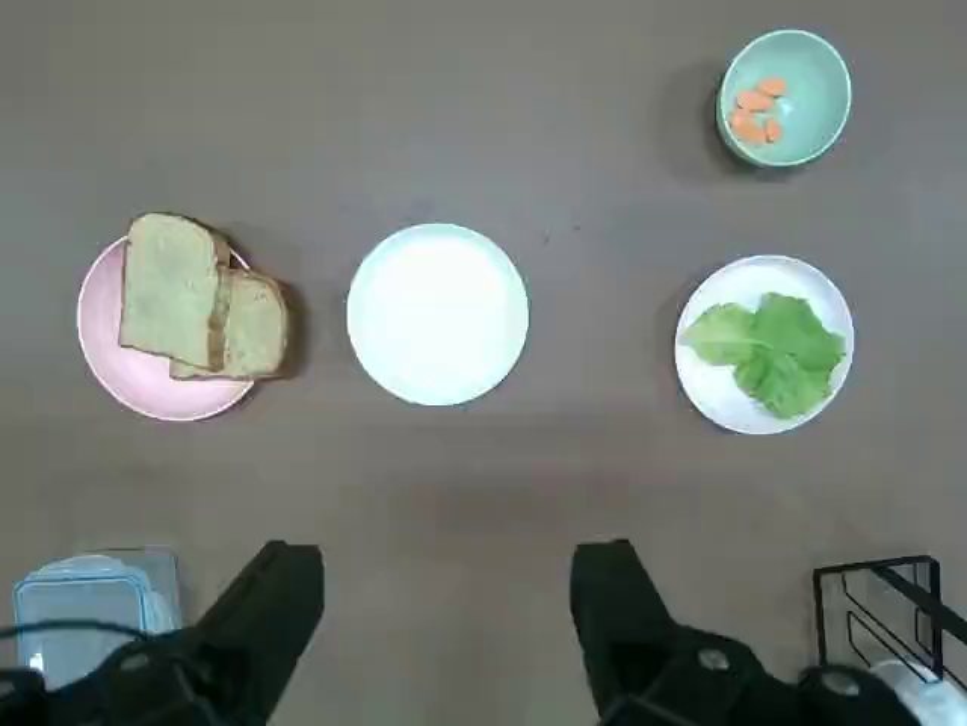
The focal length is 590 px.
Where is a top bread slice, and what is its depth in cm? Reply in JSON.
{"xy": [176, 276], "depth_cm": 56.3}
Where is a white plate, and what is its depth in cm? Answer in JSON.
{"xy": [744, 280], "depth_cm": 60.1}
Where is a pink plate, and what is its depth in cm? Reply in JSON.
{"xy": [132, 377], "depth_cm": 61.4}
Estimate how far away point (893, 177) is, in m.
0.595
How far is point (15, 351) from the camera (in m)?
0.625
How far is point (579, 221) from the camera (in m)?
0.603
